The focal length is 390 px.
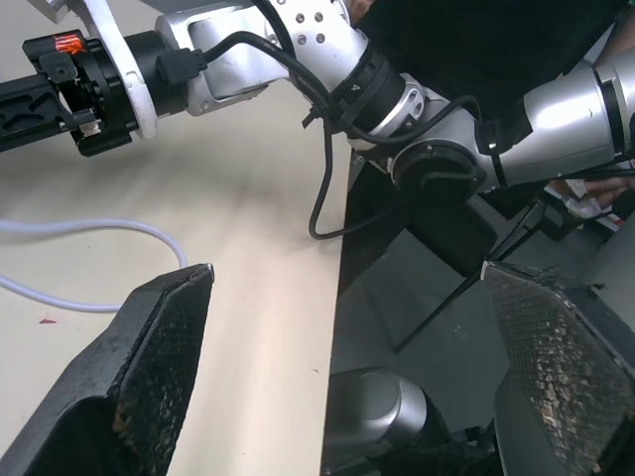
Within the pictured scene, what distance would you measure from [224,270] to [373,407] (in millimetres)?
242

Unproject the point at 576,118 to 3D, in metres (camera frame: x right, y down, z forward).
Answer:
(0.172, -0.080, 0.256)

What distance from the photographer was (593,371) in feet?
0.210

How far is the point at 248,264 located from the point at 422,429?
0.270m

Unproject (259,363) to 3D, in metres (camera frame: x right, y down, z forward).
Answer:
(-0.036, 0.078, 0.246)

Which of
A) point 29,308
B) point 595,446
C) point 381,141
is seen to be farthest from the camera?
point 381,141

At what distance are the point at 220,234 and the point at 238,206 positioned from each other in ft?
0.134

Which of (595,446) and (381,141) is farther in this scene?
(381,141)

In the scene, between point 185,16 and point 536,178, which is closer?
point 185,16

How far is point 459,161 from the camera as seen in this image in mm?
279

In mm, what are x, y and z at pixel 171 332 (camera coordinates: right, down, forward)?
(-28, 18, 74)

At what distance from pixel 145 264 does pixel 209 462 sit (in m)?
0.127

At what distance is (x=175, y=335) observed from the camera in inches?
2.98

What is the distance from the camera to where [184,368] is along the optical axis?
0.080 meters

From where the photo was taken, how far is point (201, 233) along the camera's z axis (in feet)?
0.973

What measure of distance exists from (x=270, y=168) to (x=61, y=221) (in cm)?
20.2

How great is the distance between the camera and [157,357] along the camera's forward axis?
0.223ft

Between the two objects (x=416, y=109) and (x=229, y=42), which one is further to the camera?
(x=416, y=109)

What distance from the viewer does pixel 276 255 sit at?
12.58 inches

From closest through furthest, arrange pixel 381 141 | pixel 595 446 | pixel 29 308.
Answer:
pixel 595 446 → pixel 29 308 → pixel 381 141

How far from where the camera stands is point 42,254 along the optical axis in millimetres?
225

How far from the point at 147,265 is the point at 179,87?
0.113m

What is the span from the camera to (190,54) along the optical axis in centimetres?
21.5
